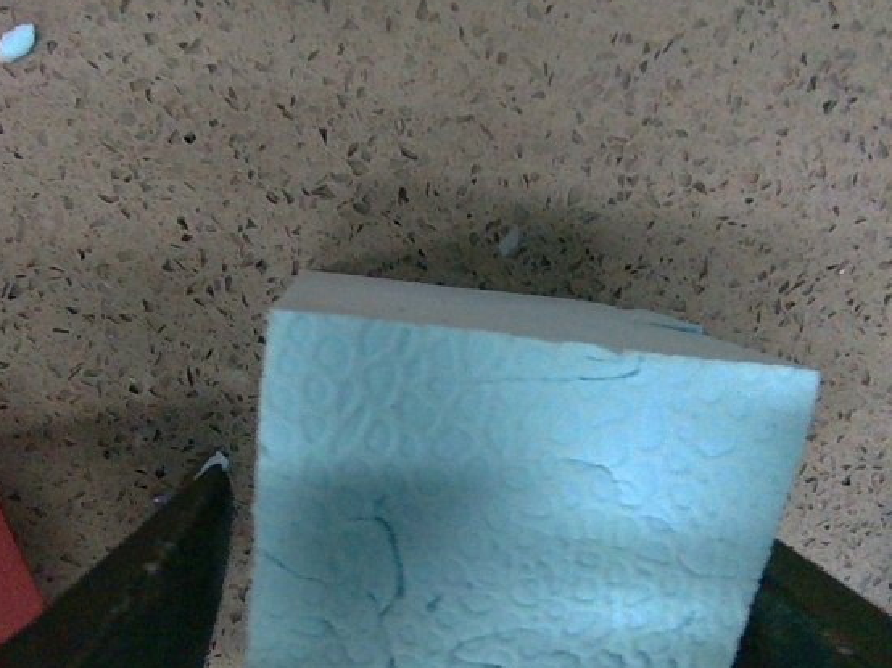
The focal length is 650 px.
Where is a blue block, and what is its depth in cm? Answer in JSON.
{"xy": [522, 494], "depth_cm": 7.1}
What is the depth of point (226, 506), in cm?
9.8
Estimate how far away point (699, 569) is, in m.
0.075
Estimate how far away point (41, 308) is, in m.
0.122
